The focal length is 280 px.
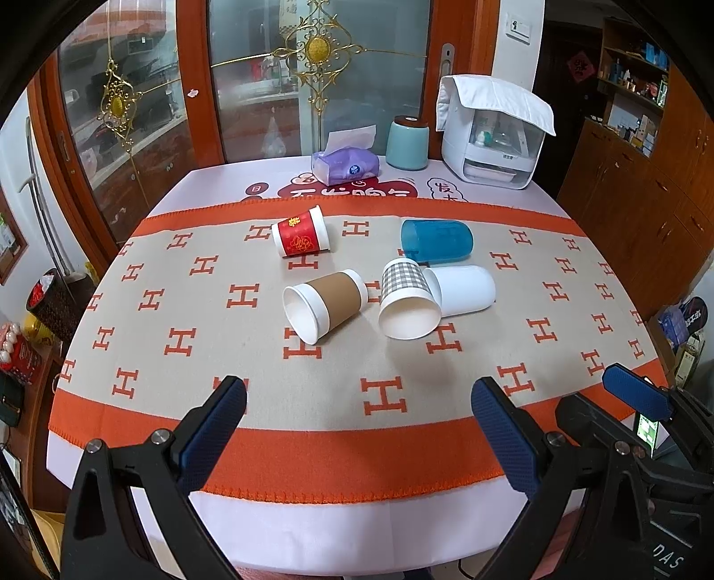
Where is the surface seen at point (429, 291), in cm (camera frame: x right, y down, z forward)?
(8.4, -1.3, 30.7)

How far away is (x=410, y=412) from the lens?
274mm

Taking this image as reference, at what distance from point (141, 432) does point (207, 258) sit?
0.300 metres

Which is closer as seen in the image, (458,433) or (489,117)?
(458,433)

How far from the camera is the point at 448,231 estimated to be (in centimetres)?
38.8

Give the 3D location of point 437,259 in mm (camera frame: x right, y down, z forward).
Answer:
(125, -65, 403)

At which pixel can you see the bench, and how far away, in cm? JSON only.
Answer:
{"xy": [268, 446], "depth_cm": 24.4}

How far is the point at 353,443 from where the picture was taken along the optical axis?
252 mm

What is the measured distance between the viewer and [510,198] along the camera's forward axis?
607 millimetres

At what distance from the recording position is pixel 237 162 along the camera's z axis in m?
0.725

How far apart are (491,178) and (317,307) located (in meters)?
0.629

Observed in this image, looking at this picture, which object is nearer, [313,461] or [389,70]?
[313,461]

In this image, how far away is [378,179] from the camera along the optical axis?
0.609 m

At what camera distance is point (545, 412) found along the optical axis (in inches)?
10.45

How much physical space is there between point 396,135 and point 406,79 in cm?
21.0

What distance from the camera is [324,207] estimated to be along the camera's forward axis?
51.5 cm

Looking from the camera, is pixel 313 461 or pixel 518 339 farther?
pixel 518 339

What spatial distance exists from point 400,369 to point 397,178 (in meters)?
0.494
